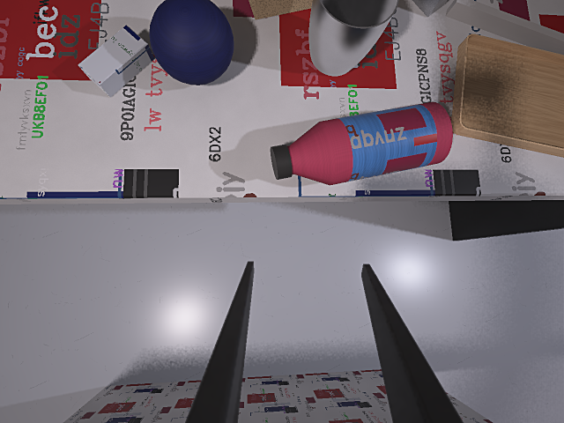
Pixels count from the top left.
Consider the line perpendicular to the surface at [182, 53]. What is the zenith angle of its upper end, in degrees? About 50 degrees
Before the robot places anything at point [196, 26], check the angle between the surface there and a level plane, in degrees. About 23 degrees
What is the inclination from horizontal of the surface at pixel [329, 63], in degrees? About 80 degrees
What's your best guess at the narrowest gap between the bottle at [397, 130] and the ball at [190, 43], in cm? About 8.3 cm
